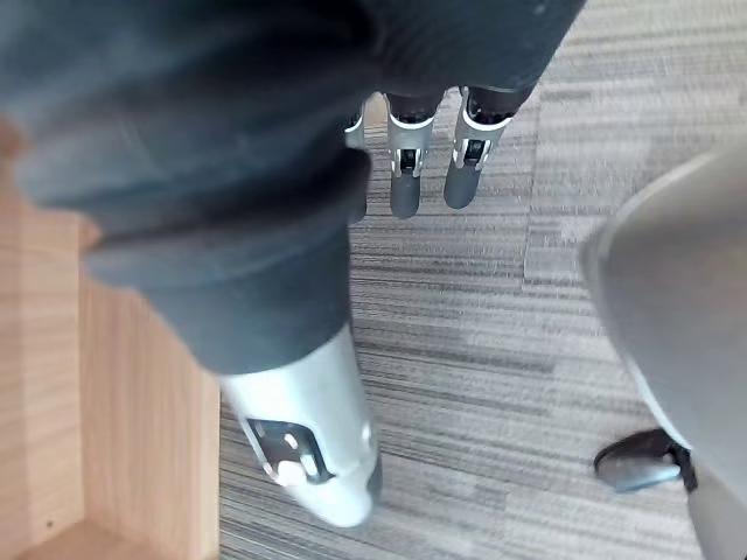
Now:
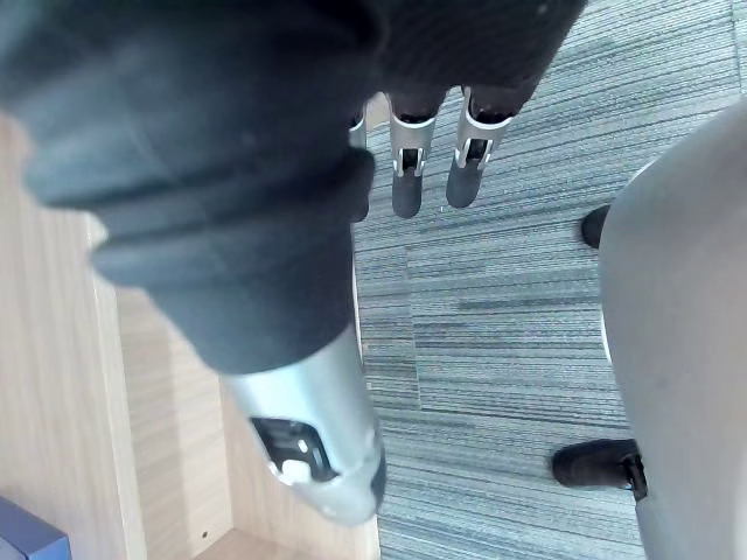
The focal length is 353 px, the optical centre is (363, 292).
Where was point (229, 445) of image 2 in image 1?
[84, 439]
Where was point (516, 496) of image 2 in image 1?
hidden
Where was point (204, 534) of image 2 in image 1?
[49, 524]
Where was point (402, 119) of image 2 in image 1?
on the gripper
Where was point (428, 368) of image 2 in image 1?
hidden
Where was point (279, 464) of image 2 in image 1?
on the gripper
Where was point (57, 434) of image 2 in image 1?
out of view
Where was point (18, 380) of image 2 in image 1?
out of view
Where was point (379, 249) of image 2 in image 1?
hidden
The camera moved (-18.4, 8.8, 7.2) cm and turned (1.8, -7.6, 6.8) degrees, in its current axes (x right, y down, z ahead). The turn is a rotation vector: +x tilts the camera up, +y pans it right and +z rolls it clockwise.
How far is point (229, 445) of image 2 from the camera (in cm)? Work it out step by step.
Match in image 1: (84, 439)
Lens distortion: small
With the camera's turn undone = (84, 439) rotated by (-1.8, 7.6, -6.8) degrees = (168, 466)
Disparity in x = 168 - 229 = -61 px
Pixels from centre = 168 - 363 = -195 px
Depth = (focal length · move right - pixels from centre · move ahead) / disparity = (353 · (-18.4) - (-195) · 7.2) / (-61) = (-6495.2 - (-1404)) / (-61) = -5091.2 / (-61) = 83.5 cm
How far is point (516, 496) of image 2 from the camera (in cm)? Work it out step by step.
Match in image 1: hidden, so can't triangulate
Estimated depth ≈ 60.9 cm
